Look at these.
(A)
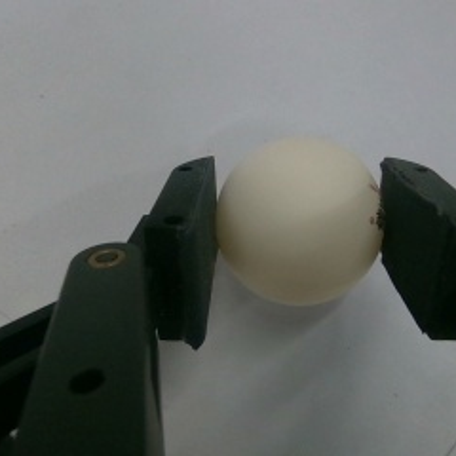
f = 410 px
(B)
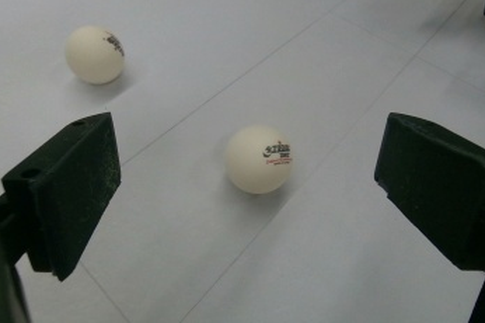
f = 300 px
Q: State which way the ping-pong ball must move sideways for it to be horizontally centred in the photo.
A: right
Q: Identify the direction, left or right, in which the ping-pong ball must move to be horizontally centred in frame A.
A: left
